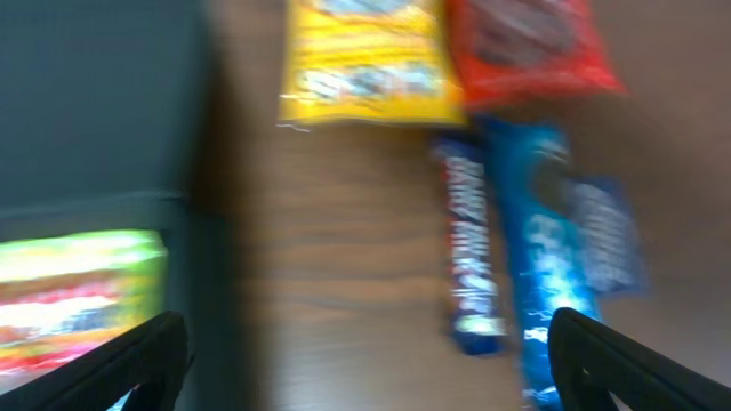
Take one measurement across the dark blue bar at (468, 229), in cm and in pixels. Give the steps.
Actual size: about 14.5 cm
Endpoints: (459, 132), (480, 354)
Size in the image = sqrt((480 - 459)^2 + (354 - 132)^2) = 223 px
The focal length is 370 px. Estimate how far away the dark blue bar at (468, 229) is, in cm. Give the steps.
Depth = focal length * actual size / size in the image = 370 * 14.5 / 223 = 24.1 cm
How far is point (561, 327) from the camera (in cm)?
9.0
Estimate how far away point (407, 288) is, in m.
0.249
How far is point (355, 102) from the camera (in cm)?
25.4
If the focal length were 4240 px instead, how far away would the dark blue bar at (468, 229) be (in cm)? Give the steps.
Depth = focal length * actual size / size in the image = 4240 * 14.5 / 223 = 275.7 cm
